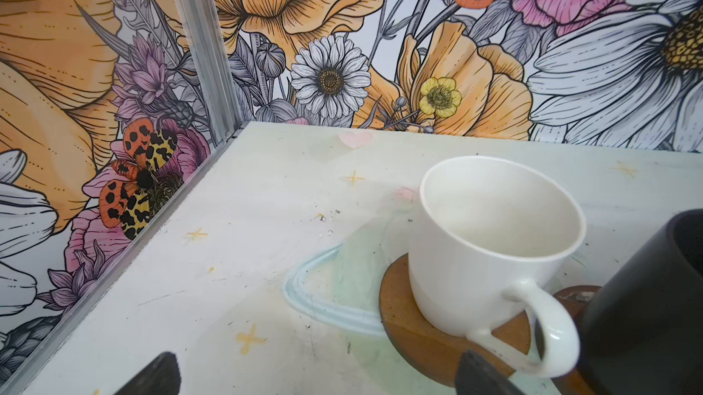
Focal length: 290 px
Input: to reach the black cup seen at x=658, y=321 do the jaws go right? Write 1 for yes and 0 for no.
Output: 1
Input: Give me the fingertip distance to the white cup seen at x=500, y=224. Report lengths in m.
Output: Something like 0.162 m.
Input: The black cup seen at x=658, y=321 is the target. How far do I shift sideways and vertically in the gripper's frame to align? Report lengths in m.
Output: It's 0.166 m right and 0.022 m down in the gripper's frame.
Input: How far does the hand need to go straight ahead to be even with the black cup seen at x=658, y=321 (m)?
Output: 0.039 m in the pointing direction.
